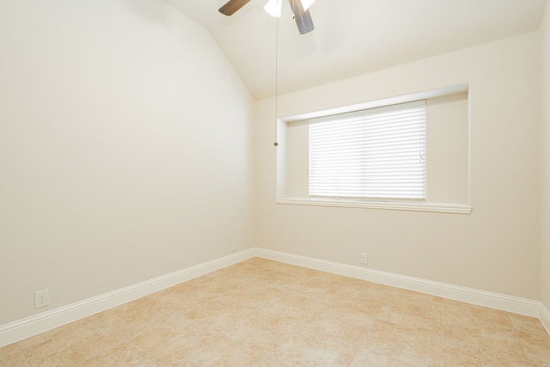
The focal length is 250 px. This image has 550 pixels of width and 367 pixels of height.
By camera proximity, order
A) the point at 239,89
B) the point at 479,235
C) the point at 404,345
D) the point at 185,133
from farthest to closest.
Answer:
the point at 239,89 > the point at 185,133 > the point at 479,235 > the point at 404,345

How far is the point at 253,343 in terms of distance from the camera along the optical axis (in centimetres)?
173

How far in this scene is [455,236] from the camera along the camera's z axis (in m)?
2.40

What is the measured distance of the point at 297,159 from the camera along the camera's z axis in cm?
385

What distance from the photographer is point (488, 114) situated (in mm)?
2254

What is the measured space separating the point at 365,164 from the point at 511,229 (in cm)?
152

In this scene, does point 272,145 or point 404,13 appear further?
point 272,145

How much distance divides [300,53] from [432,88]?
150 cm

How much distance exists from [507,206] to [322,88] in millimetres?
2296

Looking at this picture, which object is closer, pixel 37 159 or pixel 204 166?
pixel 37 159

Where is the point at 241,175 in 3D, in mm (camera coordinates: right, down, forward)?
(-500, -114, 3672)

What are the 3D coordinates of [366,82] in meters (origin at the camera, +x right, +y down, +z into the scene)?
(1.07, -1.17, 2.91)

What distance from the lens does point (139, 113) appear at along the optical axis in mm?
2465

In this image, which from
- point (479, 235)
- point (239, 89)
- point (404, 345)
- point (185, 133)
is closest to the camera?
point (404, 345)

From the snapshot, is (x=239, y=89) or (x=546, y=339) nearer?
(x=546, y=339)

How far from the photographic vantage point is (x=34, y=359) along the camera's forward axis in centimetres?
155

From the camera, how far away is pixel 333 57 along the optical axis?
2.86 metres

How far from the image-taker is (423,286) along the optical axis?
256 centimetres

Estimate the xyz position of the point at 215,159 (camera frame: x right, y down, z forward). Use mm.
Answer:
(-781, -315, 3260)

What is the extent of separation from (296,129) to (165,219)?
2.27m

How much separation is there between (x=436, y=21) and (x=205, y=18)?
95.3 inches

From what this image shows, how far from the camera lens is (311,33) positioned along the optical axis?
276cm

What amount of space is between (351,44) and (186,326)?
3091 millimetres
